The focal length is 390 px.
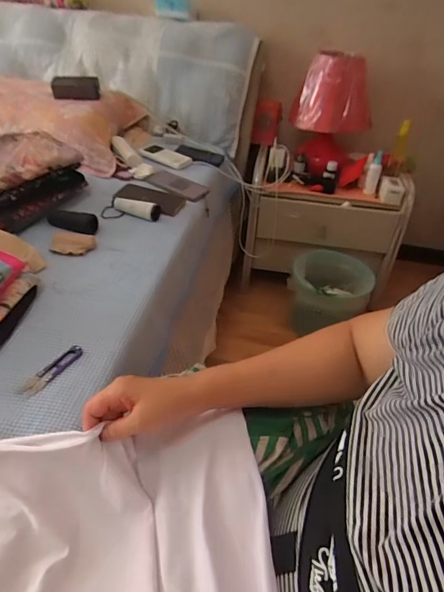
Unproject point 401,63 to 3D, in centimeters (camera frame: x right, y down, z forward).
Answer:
(55.8, -72.0, 122.0)

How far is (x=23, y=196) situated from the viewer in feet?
2.606

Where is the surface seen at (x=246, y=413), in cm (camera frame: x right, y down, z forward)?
(2.9, 14.0, 47.1)

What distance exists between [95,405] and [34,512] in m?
0.126

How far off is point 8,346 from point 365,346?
19.63 inches

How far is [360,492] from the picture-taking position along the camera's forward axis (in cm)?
28.1

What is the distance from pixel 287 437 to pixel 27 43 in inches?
58.61

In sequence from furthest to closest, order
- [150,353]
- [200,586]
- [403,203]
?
1. [403,203]
2. [150,353]
3. [200,586]

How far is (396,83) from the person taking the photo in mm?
1262

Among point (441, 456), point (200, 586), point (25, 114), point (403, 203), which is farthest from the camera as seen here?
point (403, 203)

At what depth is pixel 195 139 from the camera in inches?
49.14

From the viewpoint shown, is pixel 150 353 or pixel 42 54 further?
pixel 42 54

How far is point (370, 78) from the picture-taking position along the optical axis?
1214 millimetres

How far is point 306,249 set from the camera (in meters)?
1.353

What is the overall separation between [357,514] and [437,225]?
4.905ft

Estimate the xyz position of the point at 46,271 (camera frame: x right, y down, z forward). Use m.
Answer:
(-0.321, -0.044, 0.719)

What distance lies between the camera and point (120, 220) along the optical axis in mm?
884

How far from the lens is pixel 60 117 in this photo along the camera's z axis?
1.045 m

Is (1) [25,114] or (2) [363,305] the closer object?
(1) [25,114]

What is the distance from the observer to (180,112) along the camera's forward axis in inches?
50.60

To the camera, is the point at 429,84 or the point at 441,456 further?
the point at 429,84

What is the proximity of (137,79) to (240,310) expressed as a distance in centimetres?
81.8

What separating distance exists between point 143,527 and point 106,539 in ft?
0.126
